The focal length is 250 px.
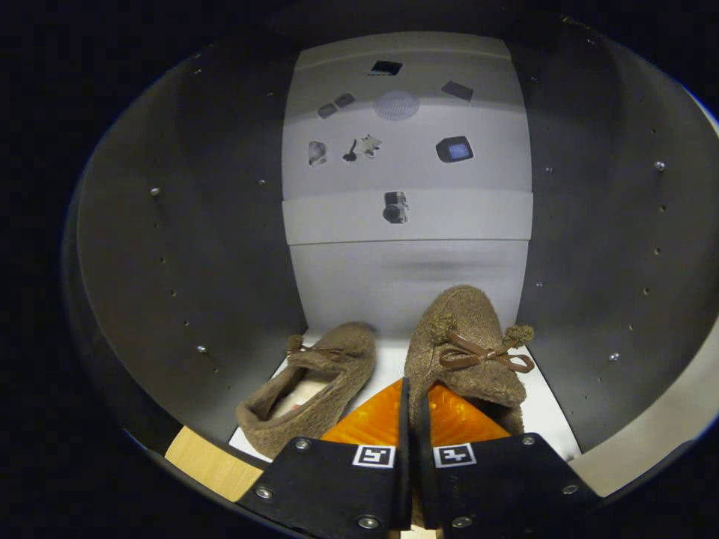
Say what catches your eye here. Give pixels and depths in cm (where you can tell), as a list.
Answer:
- shoe cabinet (188, 247)
- pale back wall (405, 216): 30.2 cm
- white shelf floor (544, 409): 15.8 cm

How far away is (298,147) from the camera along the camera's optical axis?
307 mm

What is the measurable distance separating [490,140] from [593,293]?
247 mm

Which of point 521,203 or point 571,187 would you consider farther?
point 521,203

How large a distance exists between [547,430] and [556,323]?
137 mm

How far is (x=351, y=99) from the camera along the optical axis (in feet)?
0.89

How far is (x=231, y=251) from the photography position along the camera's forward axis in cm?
24.4

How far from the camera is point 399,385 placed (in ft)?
0.41

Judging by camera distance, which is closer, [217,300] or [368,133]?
[217,300]

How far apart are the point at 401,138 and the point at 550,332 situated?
1.086 ft

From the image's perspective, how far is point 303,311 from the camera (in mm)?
393

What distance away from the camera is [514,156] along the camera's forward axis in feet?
0.79

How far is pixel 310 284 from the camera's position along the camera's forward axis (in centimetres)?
36.9

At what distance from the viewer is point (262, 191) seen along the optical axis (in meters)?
0.29

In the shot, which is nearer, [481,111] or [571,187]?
[571,187]

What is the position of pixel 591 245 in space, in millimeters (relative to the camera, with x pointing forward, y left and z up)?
(135, -189, 26)

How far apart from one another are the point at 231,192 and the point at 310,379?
9.66 inches

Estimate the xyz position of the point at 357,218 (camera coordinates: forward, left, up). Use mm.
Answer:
(318, 4, 77)
